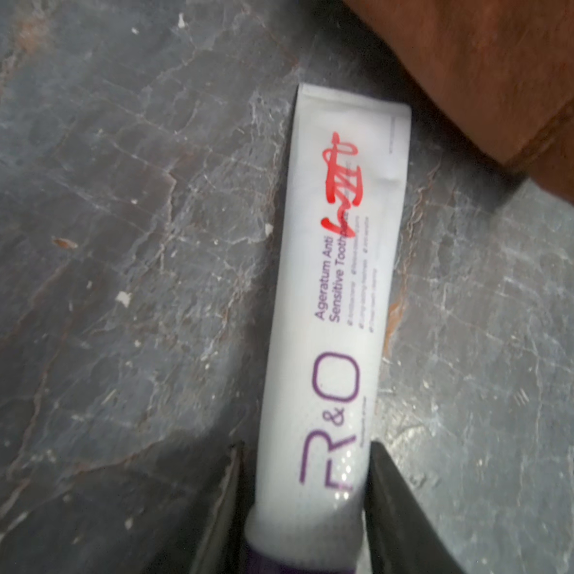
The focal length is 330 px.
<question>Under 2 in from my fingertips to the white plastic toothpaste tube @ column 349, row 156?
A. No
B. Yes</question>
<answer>A</answer>
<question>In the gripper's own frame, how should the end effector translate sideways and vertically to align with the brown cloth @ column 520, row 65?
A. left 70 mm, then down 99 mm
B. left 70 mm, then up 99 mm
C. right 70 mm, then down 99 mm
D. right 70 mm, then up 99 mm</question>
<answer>D</answer>
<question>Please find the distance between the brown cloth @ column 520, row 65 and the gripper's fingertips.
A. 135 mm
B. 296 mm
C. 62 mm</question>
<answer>A</answer>
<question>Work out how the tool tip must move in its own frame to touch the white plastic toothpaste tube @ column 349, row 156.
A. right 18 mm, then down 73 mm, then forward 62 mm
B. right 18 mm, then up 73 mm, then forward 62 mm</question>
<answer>B</answer>
